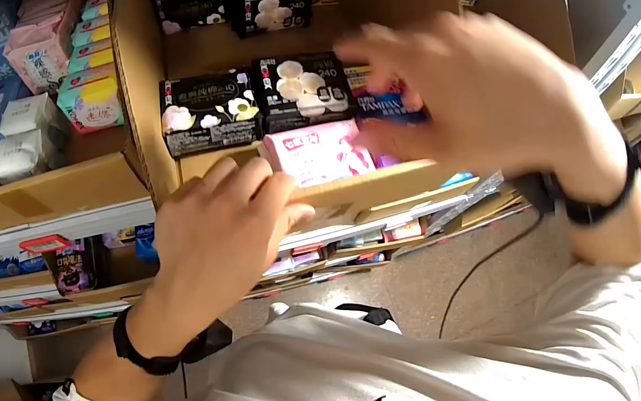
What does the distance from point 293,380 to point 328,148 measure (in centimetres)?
23.0

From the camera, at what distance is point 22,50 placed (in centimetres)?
29.0

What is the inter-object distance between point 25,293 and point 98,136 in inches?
21.18

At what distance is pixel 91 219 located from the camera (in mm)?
346

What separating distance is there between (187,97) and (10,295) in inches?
28.38

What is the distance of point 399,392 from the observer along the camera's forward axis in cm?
21.9

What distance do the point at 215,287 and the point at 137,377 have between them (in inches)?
6.98

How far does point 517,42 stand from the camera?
0.495 ft

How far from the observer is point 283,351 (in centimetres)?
35.6

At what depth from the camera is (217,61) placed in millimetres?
437

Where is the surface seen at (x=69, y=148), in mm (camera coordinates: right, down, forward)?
(-316, -65, 351)

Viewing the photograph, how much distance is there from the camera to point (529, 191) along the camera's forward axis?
0.752 ft

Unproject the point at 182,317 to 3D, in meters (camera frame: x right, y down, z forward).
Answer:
(-0.100, 0.089, 0.232)

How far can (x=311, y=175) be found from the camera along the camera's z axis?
34.0 centimetres

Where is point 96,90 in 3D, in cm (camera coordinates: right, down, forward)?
(-24.8, -12.4, 31.4)

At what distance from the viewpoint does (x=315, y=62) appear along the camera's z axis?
15.14 inches

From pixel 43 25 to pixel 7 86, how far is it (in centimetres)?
11.1
